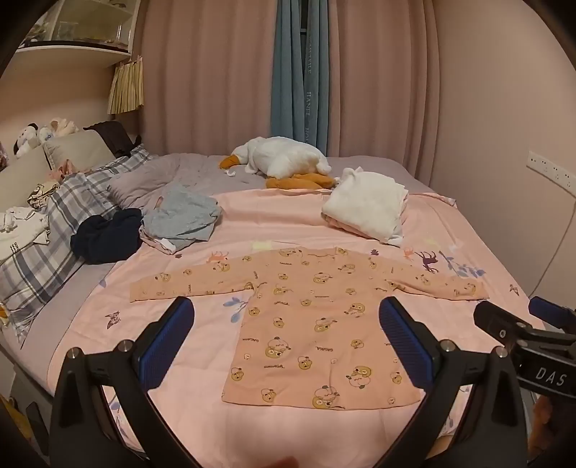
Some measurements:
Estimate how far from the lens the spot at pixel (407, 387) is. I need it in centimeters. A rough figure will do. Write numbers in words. twenty-eight centimetres
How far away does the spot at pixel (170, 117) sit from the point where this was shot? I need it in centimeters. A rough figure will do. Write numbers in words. one hundred nineteen centimetres
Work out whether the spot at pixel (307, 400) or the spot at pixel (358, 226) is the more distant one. the spot at pixel (358, 226)
